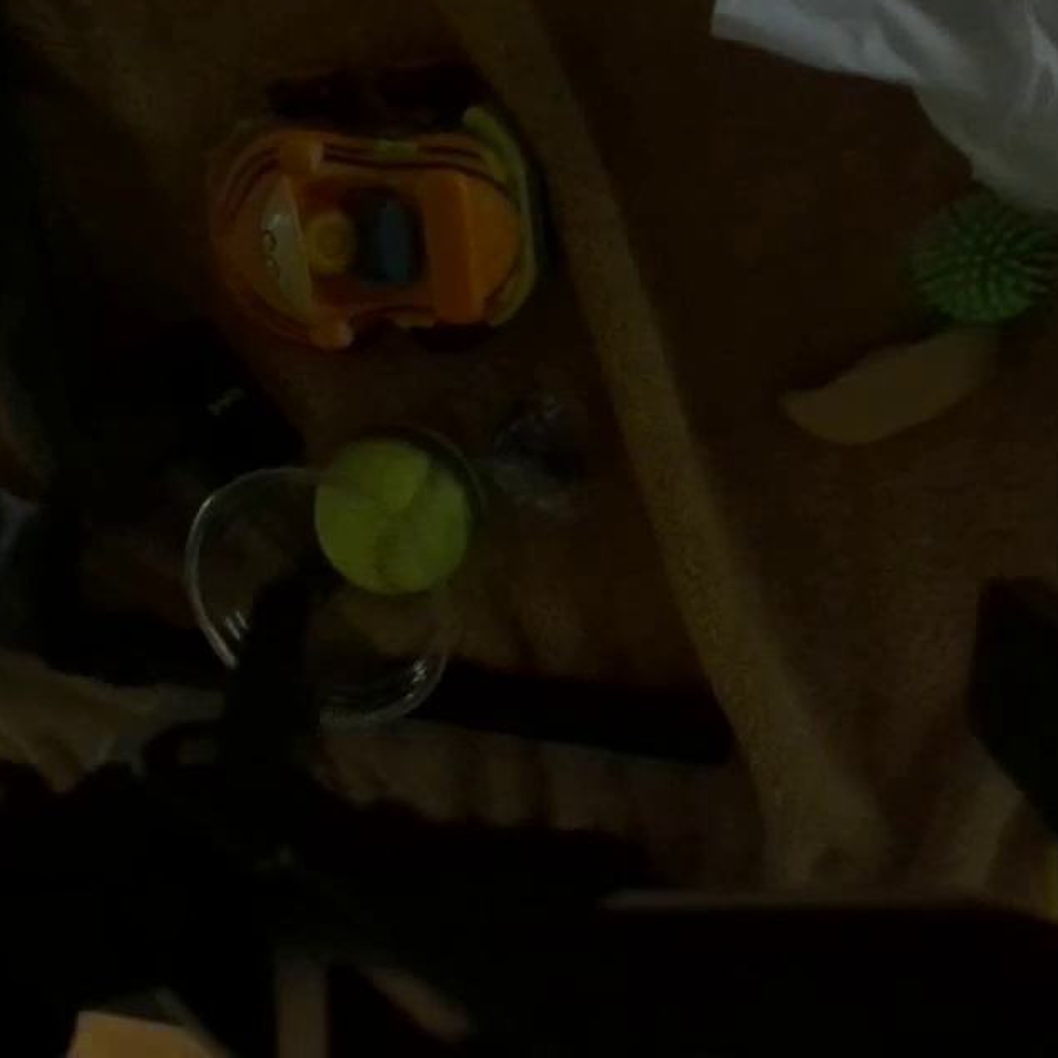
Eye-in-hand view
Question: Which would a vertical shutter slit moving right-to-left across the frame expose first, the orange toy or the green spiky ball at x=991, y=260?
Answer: the green spiky ball

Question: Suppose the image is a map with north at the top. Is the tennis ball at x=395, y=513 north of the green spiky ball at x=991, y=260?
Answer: no

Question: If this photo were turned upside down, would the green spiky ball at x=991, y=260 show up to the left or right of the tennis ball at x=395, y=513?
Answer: left

